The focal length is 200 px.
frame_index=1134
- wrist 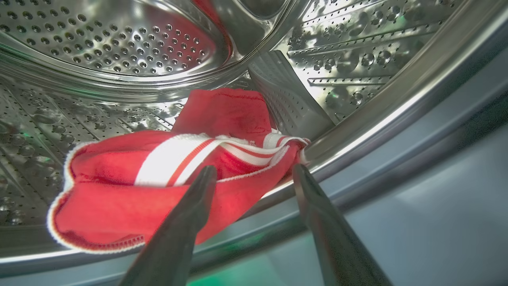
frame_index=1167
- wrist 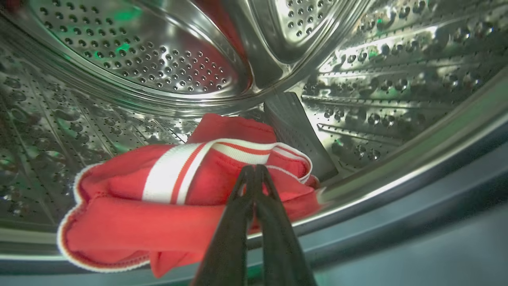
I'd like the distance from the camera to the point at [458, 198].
9.6 cm
